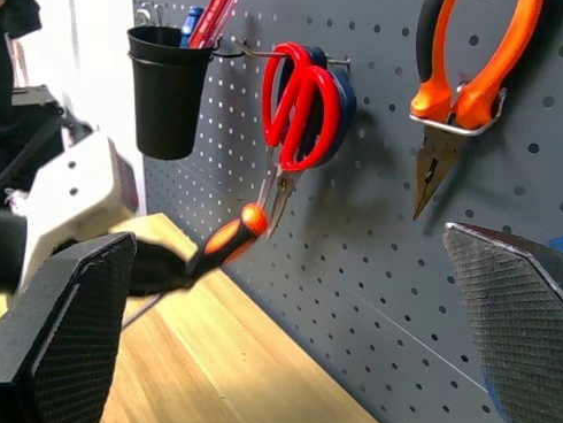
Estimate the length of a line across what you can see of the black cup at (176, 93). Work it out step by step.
Real span: about 6.6 cm
Opposite edges: (135, 93), (201, 93)
Span in the image = 201 - 135 = 66 px
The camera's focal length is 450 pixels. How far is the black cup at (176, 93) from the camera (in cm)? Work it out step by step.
Depth = focal length * real span / span in the image = 450 * 6.6 / 66 = 45.0 cm
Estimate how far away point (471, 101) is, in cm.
23.7
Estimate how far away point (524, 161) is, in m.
0.24
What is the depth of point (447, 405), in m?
0.34
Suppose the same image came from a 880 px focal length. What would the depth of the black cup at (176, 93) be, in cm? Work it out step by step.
Depth = focal length * real span / span in the image = 880 * 6.6 / 66 = 88.0 cm
